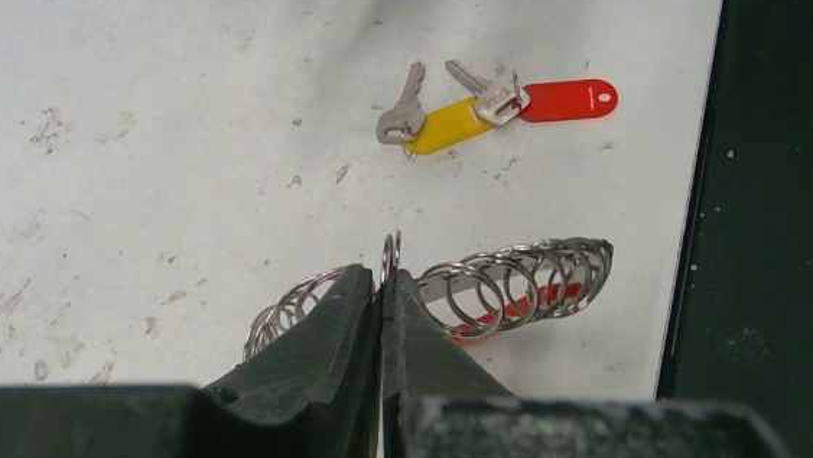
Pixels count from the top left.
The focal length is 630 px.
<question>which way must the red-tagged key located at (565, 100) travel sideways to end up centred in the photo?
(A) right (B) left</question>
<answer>(B) left</answer>
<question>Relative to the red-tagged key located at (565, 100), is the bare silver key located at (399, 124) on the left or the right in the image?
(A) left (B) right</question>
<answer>(A) left</answer>
